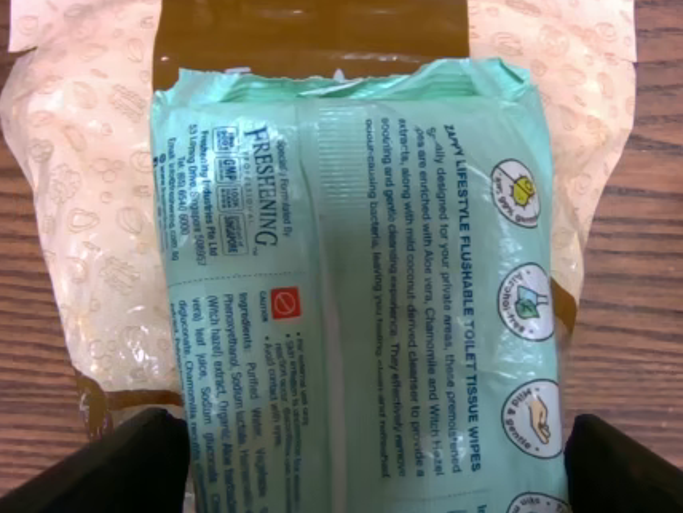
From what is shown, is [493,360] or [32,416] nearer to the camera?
[493,360]

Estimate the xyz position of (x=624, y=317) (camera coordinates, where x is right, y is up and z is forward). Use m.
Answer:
(0.073, -0.016, 0.129)

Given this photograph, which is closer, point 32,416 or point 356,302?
point 356,302

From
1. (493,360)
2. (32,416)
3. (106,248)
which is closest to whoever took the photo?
(493,360)

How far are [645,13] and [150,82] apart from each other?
0.120 meters

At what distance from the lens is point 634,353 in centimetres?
12.9

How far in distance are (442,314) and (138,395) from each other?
0.209 ft

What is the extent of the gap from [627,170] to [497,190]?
58mm

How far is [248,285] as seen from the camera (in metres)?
0.089

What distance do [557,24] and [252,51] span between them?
72 mm

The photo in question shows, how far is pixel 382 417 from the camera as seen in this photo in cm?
8.6

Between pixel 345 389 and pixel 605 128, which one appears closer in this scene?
pixel 345 389

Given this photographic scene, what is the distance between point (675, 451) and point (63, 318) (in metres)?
0.152

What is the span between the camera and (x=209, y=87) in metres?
0.098

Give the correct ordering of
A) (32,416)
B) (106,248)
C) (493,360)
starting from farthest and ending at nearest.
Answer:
(32,416), (106,248), (493,360)

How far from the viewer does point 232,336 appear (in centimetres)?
8.8

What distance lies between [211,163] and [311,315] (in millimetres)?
32

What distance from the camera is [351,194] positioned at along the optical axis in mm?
90

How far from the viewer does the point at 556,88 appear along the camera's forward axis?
0.386ft

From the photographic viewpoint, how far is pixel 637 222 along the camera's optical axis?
0.418 ft

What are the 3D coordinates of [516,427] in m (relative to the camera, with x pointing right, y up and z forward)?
(0.029, -0.028, 0.085)

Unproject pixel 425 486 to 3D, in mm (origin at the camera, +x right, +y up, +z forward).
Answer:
(14, -38, 84)

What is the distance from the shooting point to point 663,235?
127 mm
